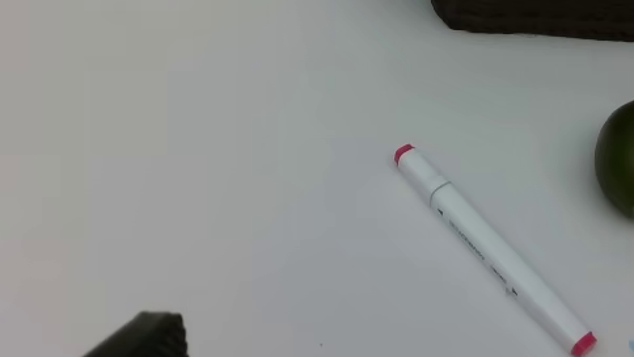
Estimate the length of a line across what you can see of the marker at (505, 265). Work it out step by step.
Physical span ≈ 15.8 cm
Edges: (397, 151), (587, 352)
Span in pixels = √((587 - 397)² + (352 - 151)²) = 277 px
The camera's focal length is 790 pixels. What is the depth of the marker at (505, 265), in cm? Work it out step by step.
Depth = focal length × physical span / span in pixels = 790 × 15.8 / 277 = 45.1 cm
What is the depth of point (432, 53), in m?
0.55
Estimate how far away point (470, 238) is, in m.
0.45
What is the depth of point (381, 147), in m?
0.49
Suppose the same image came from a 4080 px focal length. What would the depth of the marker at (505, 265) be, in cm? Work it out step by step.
Depth = focal length × physical span / span in pixels = 4080 × 15.8 / 277 = 232.7 cm
